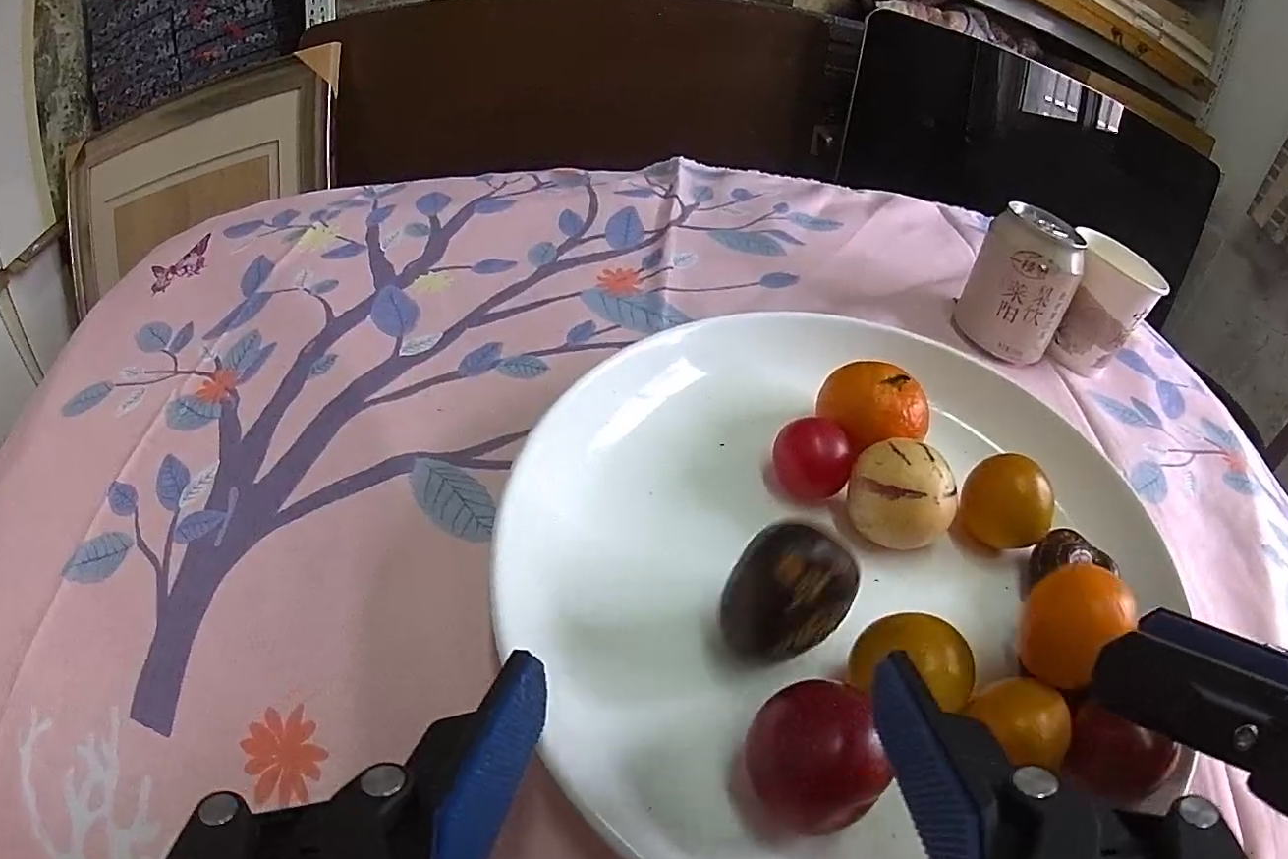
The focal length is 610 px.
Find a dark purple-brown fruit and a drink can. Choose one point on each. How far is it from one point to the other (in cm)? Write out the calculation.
Dark purple-brown fruit: at (791, 592), depth ≈ 15.4 cm
Drink can: at (1017, 297), depth ≈ 30.2 cm
Difference in the image plane ≈ 21.4 cm
Depth difference = 30.2 - 15.4 = 14.8 cm
Total distance = √(difference in the image plane² + depth difference²) = √(21.4² + 14.8²) = 26.0 cm
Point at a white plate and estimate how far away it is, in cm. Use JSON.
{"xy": [639, 474], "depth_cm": 21.5}
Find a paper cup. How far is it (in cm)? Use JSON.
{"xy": [1110, 302], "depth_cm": 29.7}
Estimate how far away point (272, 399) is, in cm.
22.7
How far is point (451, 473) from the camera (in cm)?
21.6
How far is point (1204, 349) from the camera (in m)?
1.120
